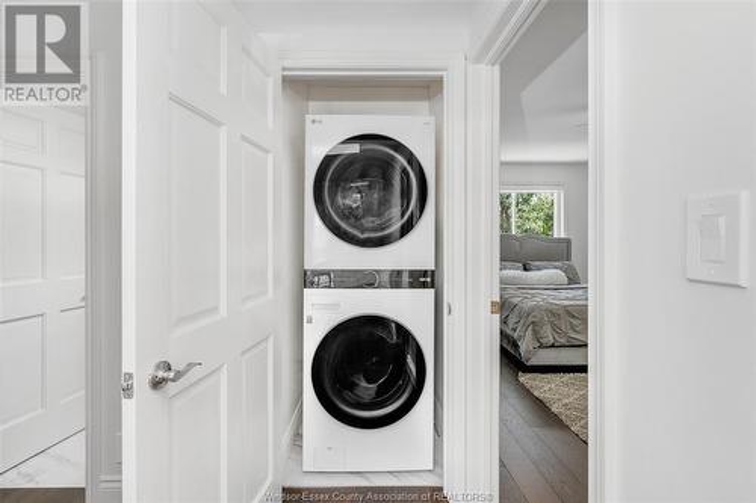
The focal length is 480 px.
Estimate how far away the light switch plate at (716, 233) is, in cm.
64.0
